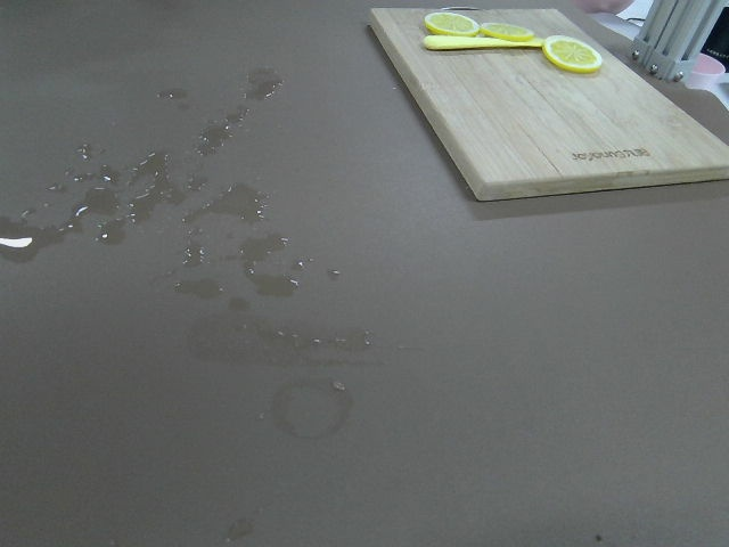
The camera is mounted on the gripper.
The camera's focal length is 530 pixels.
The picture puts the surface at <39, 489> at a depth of 219 millimeters.
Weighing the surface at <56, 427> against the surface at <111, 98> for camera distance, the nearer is the surface at <56, 427>.
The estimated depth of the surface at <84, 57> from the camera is 486 millimeters.
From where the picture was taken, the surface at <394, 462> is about 243 millimeters away.
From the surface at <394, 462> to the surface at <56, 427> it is 155 millimeters.
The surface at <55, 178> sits 361 millimeters from the camera.
